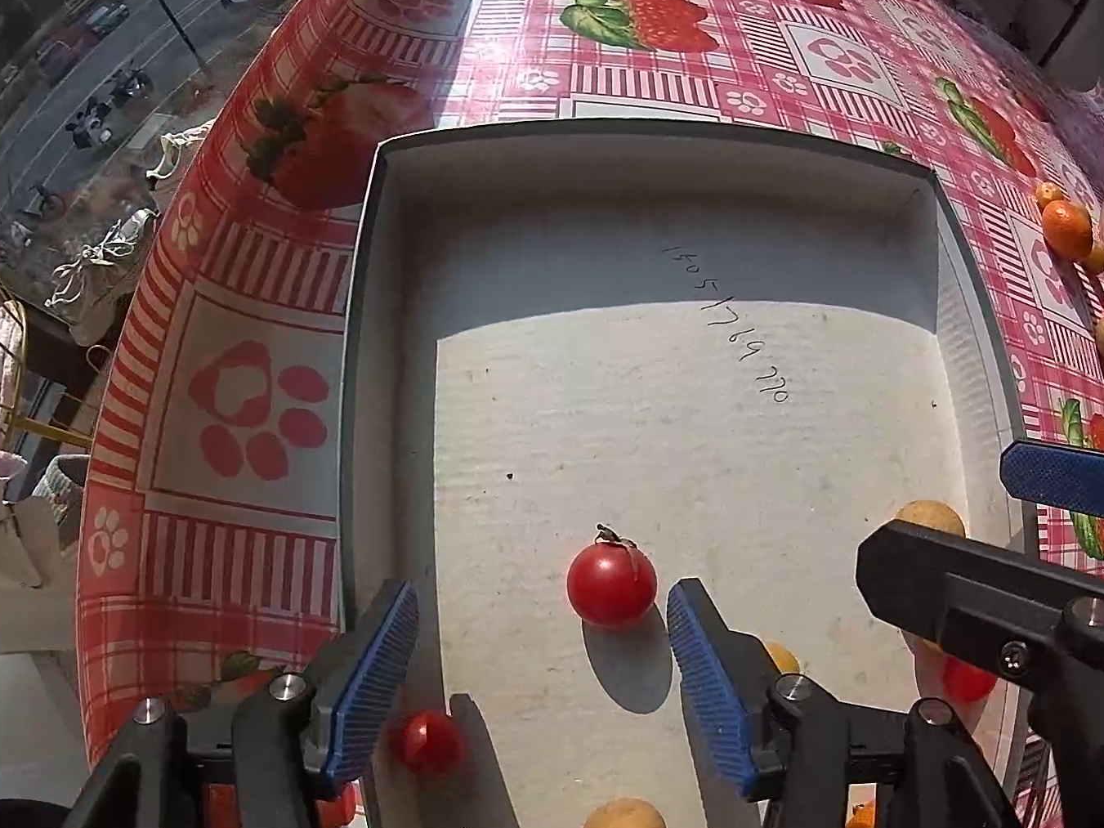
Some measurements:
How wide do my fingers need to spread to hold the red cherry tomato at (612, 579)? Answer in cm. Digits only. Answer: 2.3
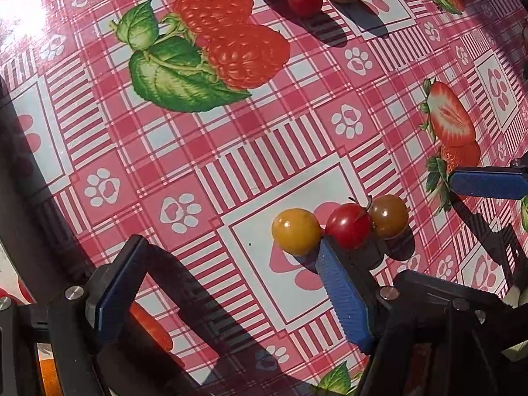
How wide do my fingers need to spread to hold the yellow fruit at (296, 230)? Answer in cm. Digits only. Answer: 2.0
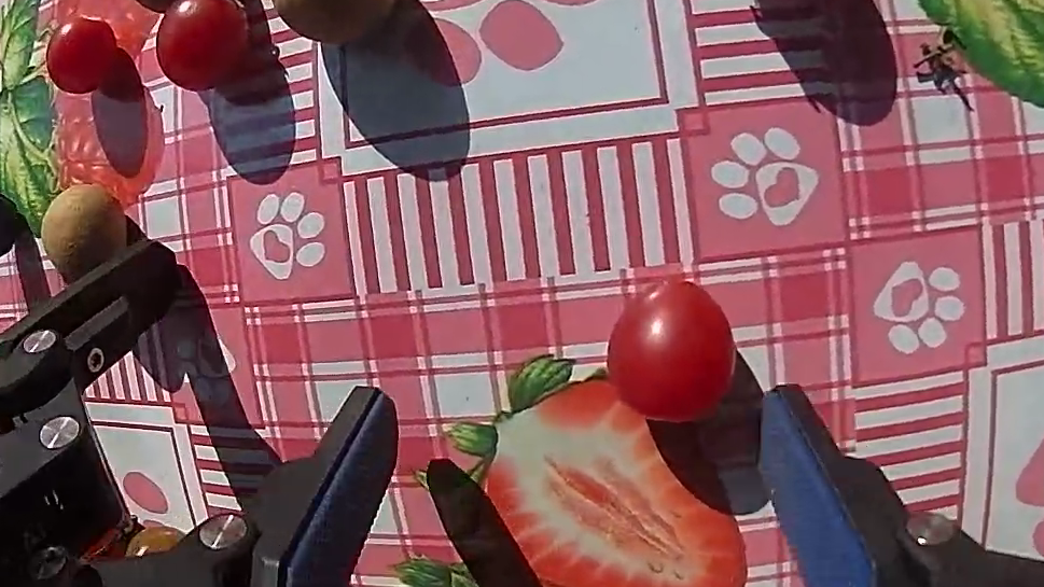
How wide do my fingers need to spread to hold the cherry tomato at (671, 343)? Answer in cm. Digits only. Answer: 2.3
